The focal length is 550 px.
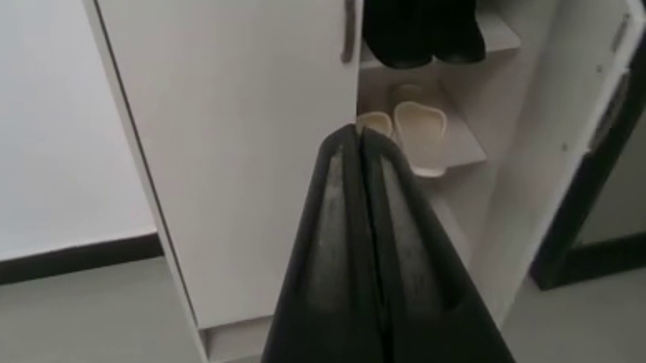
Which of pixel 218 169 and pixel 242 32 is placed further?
pixel 218 169

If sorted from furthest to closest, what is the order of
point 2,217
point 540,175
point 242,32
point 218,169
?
point 2,217, point 540,175, point 218,169, point 242,32

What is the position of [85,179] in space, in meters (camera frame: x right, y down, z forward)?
(-0.420, -0.005, 0.957)

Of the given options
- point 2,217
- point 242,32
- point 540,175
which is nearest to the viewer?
point 242,32

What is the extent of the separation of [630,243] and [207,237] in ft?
2.78

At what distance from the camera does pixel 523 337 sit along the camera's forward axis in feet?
3.44

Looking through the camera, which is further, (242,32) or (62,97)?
(62,97)

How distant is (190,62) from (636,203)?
0.83 meters

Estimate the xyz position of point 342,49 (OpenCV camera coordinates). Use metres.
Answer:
(0.019, -0.137, 0.561)

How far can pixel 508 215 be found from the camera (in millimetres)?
864

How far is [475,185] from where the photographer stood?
3.033 feet

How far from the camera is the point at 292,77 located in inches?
22.42

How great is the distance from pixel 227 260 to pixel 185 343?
343 mm

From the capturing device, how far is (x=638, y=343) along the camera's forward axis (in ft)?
3.46

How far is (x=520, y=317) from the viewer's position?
1.08 m

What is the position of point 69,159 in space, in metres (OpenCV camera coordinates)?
(-0.432, -0.038, 0.918)

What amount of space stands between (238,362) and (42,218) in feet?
1.47

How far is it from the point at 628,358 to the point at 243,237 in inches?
30.88

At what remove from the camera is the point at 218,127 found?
59.0 cm

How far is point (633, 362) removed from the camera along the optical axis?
3.380 feet

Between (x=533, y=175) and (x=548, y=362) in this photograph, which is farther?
(x=548, y=362)

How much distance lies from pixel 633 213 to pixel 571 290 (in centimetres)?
21.3

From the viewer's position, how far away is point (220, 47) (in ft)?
1.71
